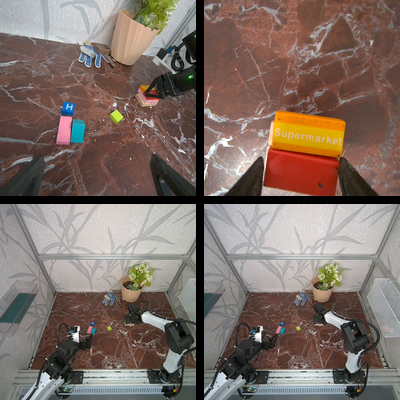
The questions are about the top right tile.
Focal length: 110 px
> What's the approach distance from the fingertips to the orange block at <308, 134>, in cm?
Approx. 0.7 centimetres.
